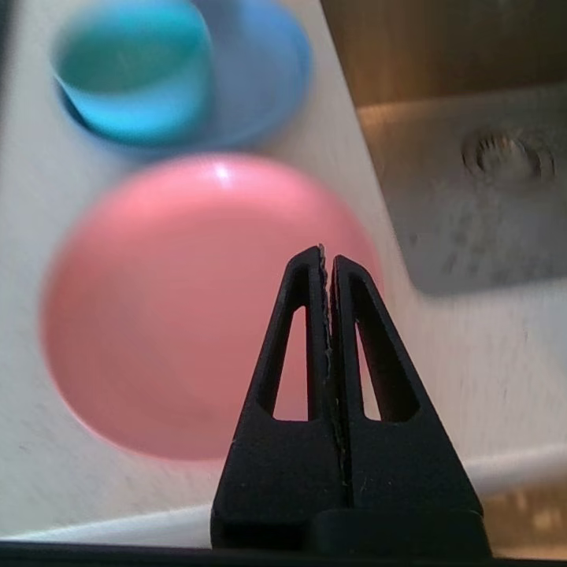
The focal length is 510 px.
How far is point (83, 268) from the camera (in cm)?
32.7
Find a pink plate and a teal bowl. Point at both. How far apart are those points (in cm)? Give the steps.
Pink plate: at (181, 246), depth ~ 34.5 cm
Teal bowl: at (132, 48), depth ~ 41.6 cm
Difference across the image ~ 17.6 cm
Depth difference = 41.6 - 34.5 = 7.1 cm
Distance = sqrt(difference across the image**2 + depth difference**2) = sqrt(17.6**2 + 7.1**2) = 19.0 cm
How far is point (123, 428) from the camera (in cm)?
27.8
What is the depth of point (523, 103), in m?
0.730
